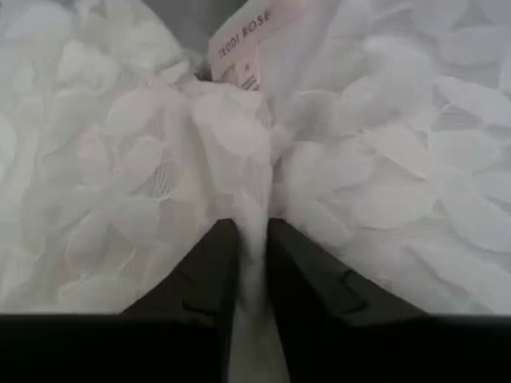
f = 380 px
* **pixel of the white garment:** 247,200
